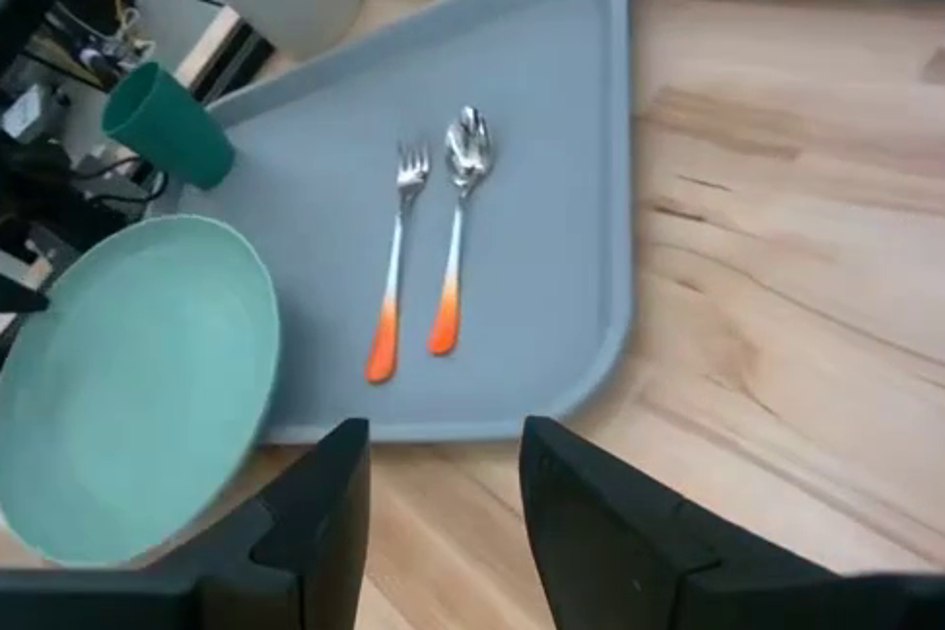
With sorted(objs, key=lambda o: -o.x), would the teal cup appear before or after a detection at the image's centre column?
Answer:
After
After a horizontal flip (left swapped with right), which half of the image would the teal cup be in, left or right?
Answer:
Right
